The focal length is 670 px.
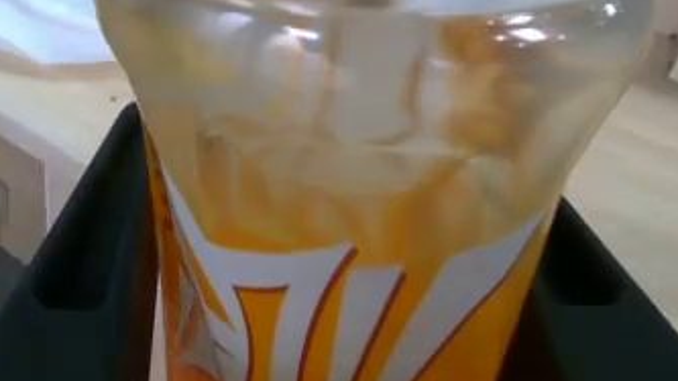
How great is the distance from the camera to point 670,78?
1.871ft

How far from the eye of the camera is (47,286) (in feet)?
0.259

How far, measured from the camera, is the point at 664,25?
63.6 centimetres

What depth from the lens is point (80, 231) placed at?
0.087 metres

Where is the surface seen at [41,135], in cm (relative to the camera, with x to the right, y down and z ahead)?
(-16.9, -3.1, 36.1)

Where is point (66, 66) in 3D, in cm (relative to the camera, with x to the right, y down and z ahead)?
(-17.7, -8.0, 41.1)

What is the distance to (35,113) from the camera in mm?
374

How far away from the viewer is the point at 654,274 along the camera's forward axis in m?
0.371

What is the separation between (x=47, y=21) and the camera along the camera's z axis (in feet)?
1.318

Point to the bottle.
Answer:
(391, 176)

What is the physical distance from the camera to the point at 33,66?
0.404 m
